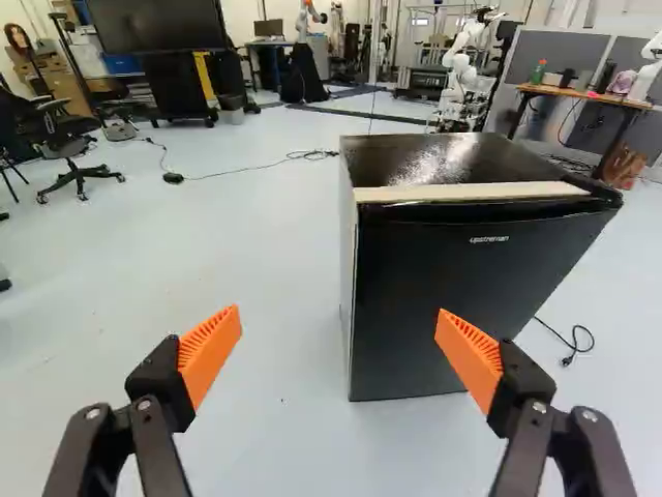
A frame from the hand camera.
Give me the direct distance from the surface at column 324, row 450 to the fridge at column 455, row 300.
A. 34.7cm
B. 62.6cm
B
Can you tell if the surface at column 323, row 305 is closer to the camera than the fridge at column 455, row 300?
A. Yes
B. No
B
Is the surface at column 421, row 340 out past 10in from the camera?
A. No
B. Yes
B
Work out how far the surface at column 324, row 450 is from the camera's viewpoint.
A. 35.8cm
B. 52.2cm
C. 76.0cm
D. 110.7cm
C
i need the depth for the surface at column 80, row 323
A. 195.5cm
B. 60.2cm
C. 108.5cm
C
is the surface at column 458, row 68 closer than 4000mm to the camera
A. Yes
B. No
A
